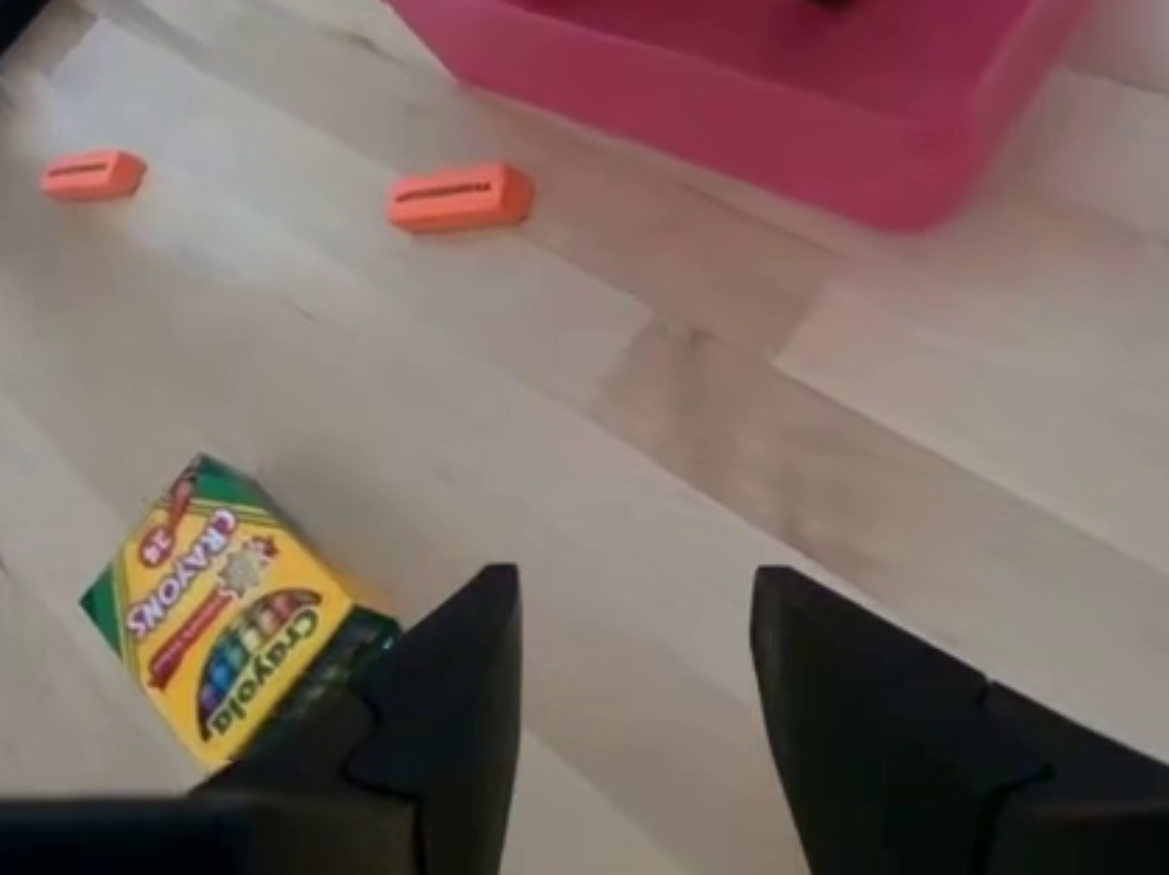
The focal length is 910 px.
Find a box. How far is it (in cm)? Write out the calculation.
Pixel: (241, 630)
Endpoints: (145, 695), (303, 541)
Size in the image = √((303 − 145)² + (695 − 541)²) = 221 px
True size ≈ 7.4 cm
Depth = focal length × true size / size in the image = 910 × 7.4 / 221 = 30.5 cm
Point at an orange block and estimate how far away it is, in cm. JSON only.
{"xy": [104, 174], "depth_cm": 45.3}
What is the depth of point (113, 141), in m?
0.48
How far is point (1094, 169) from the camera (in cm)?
28.7
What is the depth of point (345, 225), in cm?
39.5
